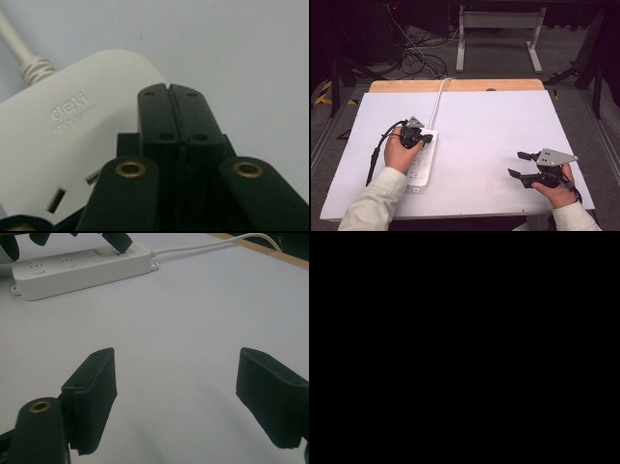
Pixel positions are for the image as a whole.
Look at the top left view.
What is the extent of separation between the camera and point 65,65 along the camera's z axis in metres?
0.162

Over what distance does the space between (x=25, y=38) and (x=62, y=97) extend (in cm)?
6.5

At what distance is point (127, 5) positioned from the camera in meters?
0.182

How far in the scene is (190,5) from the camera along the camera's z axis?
186mm

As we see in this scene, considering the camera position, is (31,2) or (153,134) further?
(31,2)

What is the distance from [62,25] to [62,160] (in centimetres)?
8.8

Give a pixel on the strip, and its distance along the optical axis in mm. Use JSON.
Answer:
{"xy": [42, 131], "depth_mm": 112}

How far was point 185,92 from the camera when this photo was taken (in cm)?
10.5

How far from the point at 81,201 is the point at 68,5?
11.3 centimetres

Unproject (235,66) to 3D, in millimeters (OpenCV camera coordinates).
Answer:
(38, -23, 171)

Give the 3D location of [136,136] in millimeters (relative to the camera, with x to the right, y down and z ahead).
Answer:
(-5, 6, 92)

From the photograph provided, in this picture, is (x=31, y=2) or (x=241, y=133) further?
(x=31, y=2)

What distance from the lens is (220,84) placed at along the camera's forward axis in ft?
0.541

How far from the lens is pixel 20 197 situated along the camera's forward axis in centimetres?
10.2

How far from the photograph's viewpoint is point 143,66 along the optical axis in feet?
0.419

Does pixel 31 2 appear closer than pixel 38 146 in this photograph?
No

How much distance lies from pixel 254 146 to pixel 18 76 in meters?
0.109

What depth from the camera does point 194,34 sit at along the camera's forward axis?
0.582ft
